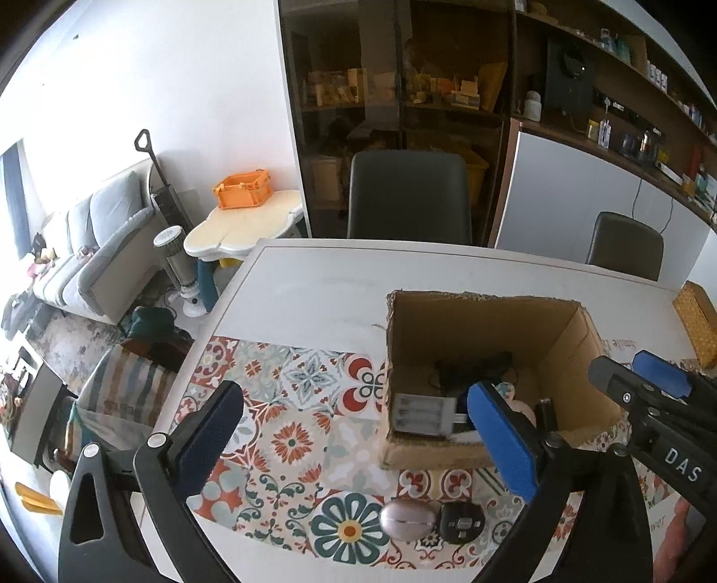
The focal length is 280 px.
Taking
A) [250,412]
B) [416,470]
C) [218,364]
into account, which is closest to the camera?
[416,470]

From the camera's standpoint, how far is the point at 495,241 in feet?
3.314

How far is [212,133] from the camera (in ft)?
4.027

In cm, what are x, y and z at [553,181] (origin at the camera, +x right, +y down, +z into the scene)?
(73.1, -45.6, 74.7)

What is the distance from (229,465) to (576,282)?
2.406ft

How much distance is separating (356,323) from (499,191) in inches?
35.62

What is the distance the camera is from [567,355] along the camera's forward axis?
26.1cm

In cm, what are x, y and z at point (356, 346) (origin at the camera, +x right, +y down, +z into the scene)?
(0.0, 6.2, 41.1)

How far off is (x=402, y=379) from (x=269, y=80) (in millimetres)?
1485

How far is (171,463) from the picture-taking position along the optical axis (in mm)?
56

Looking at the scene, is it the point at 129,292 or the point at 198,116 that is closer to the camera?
the point at 198,116

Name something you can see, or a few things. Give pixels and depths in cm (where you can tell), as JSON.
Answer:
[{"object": "cardboard box", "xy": [494, 324], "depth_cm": 27.8}, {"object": "white charger", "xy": [420, 414]}, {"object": "shelf", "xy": [637, 135]}]

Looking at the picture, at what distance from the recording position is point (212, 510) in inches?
9.43

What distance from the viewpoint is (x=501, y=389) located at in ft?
0.926

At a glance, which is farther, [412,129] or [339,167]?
[339,167]

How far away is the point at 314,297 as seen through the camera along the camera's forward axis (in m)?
0.488

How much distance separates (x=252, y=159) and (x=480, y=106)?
1215mm

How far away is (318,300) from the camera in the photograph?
1.579 feet
